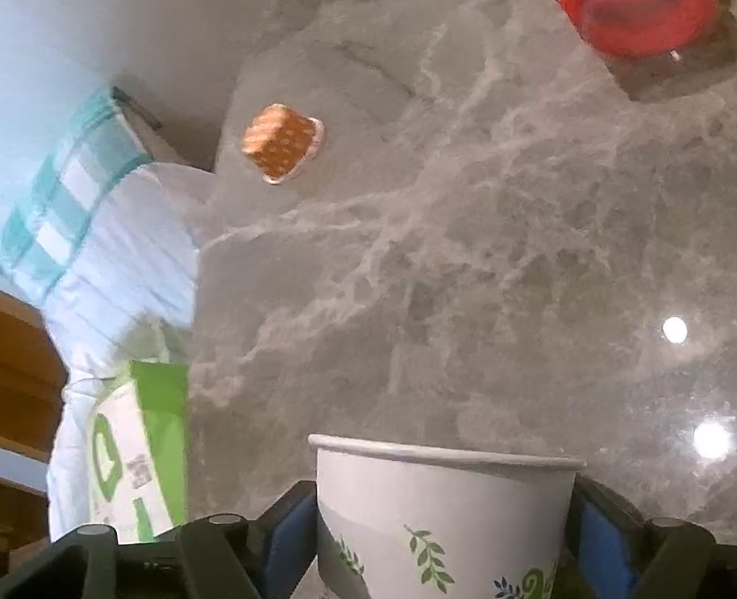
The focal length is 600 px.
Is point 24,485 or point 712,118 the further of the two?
point 24,485

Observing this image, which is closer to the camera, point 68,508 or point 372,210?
point 372,210

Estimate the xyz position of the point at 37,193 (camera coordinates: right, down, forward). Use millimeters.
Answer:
(-540, -179, 861)

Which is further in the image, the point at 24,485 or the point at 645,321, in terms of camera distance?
the point at 24,485

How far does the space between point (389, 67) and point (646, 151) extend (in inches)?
7.51

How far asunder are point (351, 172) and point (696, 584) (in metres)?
0.275

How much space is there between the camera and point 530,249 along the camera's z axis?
0.212m

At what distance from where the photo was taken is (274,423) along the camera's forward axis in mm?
268

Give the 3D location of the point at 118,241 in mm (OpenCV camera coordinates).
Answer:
(-376, -92, 845)

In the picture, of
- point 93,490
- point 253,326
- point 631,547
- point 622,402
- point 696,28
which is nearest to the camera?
point 631,547

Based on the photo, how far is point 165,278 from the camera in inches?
34.58

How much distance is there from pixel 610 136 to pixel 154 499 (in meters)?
0.756

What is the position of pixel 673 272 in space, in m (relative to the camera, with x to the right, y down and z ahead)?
(0.094, -0.010, 0.169)

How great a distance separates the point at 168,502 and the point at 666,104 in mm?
753

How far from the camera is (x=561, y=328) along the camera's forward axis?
0.189m

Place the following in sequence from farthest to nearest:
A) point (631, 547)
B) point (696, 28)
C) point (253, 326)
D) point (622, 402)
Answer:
point (253, 326) > point (696, 28) > point (622, 402) > point (631, 547)

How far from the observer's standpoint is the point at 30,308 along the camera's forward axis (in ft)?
3.936

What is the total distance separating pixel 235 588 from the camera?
7.5cm

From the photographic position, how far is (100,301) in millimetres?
952

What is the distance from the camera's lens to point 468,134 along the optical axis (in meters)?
0.264

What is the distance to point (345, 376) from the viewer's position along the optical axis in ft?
0.817

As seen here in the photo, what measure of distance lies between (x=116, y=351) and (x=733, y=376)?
104.0 cm

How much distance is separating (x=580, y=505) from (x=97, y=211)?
850mm
